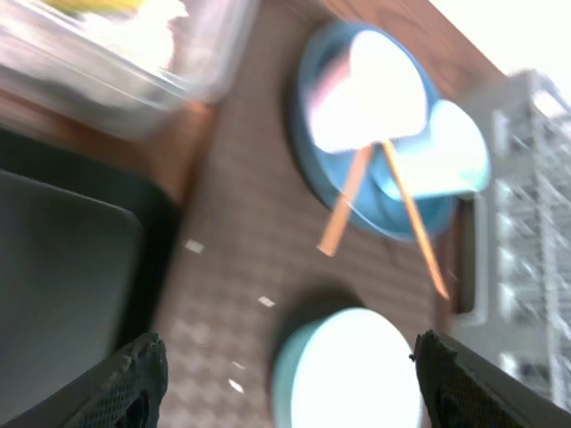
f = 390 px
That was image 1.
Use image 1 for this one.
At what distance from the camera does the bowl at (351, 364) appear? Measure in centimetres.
31.0 centimetres
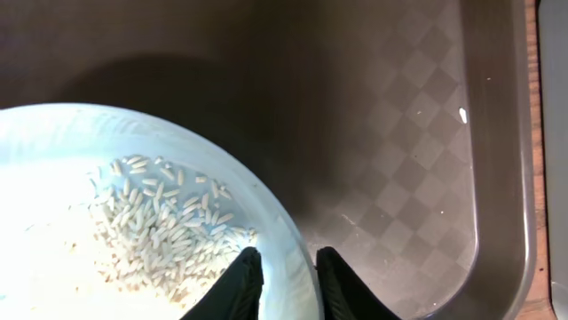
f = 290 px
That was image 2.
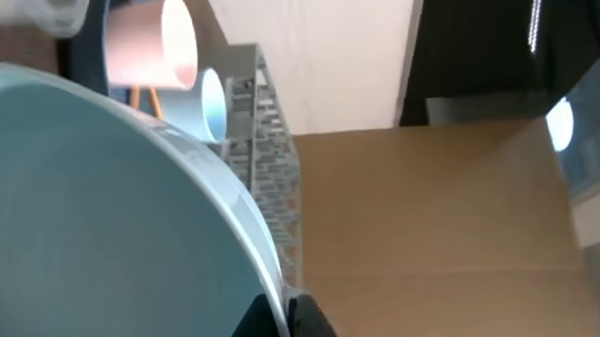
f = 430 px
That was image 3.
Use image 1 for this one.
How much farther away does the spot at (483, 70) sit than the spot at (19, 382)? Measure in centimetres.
41.7 centimetres
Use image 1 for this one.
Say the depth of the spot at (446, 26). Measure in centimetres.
56.4 centimetres
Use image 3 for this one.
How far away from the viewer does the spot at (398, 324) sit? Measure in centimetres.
107.1 centimetres
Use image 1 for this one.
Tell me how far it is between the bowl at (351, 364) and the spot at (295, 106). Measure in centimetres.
21.2 centimetres
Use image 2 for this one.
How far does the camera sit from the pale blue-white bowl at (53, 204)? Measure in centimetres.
10.5 centimetres
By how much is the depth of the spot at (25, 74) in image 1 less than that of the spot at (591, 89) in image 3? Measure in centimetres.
201.7 centimetres
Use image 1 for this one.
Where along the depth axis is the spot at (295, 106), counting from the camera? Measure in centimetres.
30.9 centimetres
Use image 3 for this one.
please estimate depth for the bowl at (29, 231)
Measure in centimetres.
11.8 centimetres
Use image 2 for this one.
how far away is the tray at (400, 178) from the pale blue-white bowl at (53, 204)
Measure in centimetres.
13.6 centimetres
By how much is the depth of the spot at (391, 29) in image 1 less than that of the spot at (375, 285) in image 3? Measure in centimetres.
63.3 centimetres
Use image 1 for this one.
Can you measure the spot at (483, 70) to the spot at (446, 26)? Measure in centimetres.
10.4 centimetres
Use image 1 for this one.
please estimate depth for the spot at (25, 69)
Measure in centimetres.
20.0 centimetres
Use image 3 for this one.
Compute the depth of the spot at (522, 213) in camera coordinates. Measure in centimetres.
112.0 centimetres
